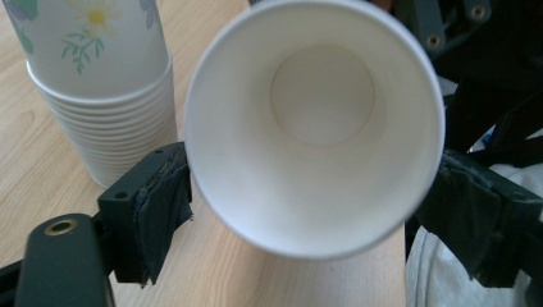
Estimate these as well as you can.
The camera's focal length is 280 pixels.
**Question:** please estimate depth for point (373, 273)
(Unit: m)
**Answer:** ~0.225m

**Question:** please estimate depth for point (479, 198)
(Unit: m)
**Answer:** ~0.074m

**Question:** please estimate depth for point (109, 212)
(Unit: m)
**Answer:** ~0.068m

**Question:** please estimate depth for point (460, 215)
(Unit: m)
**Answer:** ~0.081m

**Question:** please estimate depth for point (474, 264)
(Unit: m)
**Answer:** ~0.075m

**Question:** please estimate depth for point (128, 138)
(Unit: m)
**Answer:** ~0.169m

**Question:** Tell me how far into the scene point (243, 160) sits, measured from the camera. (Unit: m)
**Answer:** ~0.103m

